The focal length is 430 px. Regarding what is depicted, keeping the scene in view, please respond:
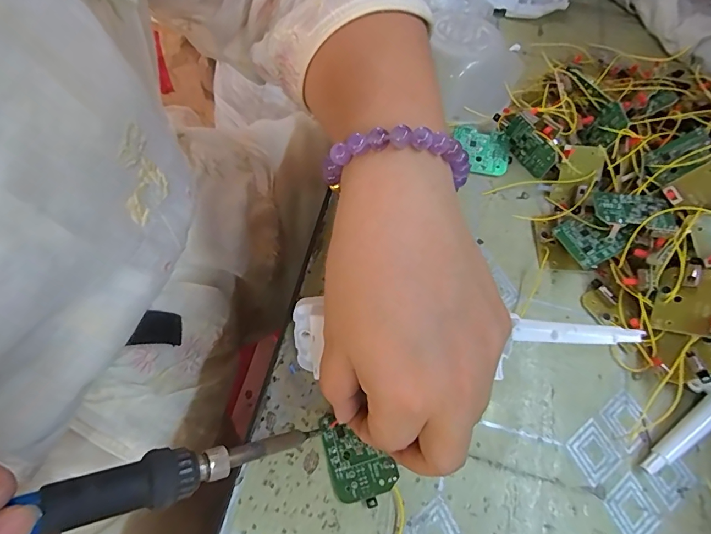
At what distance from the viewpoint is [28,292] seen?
0.183 m

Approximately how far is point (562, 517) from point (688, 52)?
1.335 ft

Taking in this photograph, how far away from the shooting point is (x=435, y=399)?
0.515 feet

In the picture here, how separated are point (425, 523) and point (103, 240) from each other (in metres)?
0.217

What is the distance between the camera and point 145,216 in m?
0.244

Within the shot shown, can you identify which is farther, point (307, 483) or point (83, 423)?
point (83, 423)

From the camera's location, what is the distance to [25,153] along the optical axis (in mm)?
169

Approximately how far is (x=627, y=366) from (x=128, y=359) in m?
0.310

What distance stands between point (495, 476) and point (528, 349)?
75 mm

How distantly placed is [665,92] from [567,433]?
25.8 centimetres

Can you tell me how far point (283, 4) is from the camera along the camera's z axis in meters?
0.231

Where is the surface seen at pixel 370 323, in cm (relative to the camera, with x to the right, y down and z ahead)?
(0.5, 2.1, 15.6)

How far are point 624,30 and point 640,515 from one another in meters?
0.430

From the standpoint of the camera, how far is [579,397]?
0.254 metres

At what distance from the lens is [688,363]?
0.243 meters

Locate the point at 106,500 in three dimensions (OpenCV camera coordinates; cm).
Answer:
(-9.2, 8.6, 15.4)

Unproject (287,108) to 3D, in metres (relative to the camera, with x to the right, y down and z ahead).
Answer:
(-0.097, -0.225, 0.601)

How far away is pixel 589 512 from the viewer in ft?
0.740

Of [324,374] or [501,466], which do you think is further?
[501,466]

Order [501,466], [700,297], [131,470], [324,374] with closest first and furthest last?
1. [131,470]
2. [324,374]
3. [501,466]
4. [700,297]

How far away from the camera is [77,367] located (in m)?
0.225

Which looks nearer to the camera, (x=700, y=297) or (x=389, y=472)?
(x=389, y=472)

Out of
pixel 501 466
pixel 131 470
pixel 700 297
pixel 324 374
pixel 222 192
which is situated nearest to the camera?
pixel 131 470
